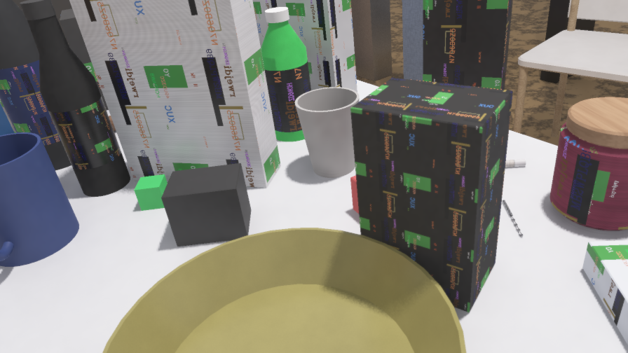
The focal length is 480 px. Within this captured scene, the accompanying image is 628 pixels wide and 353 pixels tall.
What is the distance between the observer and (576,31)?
72.32 inches

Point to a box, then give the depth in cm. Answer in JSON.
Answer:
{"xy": [434, 176], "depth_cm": 33.0}

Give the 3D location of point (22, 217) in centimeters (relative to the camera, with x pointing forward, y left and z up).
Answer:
(47.2, 28.8, -4.1)

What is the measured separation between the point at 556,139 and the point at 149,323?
208.7 cm

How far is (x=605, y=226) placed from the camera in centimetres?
42.8

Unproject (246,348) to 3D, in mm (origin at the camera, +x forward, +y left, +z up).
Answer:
(363, 51, -131)

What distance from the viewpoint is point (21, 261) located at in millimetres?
490

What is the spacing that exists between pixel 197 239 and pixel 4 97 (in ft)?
1.177

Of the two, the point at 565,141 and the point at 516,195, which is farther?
the point at 516,195

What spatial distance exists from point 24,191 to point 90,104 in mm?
132

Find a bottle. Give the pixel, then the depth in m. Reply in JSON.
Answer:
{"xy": [284, 73], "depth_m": 0.620}

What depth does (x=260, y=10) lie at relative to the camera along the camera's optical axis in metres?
0.712

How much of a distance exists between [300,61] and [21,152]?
1.122 ft

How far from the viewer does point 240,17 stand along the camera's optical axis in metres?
0.484

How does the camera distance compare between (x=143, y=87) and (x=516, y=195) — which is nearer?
(x=516, y=195)

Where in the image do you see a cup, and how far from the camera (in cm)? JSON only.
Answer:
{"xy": [329, 129], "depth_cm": 53.1}

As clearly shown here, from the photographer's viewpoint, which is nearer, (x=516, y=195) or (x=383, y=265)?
(x=383, y=265)

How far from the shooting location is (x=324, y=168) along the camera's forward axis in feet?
1.861

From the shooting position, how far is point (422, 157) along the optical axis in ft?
1.074

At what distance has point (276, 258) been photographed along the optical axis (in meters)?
0.417
